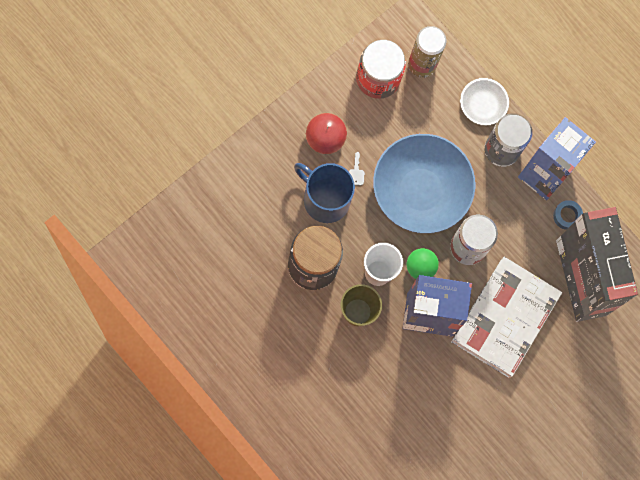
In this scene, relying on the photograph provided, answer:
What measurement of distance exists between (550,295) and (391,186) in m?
0.343

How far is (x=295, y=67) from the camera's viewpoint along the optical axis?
147.57 inches

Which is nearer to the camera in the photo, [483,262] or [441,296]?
[441,296]

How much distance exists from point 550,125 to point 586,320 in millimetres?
1137

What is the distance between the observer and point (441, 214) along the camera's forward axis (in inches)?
107.03

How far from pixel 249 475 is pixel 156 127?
1.384 m

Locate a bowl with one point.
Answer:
(484, 101)

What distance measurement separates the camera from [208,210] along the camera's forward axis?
2.708 m

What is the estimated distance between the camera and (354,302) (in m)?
2.683

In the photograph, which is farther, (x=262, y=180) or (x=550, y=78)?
(x=550, y=78)

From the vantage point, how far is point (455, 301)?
2.521 metres

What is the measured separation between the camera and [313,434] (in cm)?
263.3

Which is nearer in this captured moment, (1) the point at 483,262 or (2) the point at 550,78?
(1) the point at 483,262

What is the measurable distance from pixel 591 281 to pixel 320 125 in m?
0.547

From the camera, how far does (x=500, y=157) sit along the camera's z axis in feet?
8.866

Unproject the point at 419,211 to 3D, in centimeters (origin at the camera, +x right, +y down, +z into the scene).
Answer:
(17.9, -5.1, 272.6)

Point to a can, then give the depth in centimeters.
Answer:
(473, 239), 259.9 centimeters

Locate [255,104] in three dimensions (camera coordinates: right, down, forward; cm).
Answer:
(-15.8, -33.3, 372.2)

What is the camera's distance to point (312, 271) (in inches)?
100.32
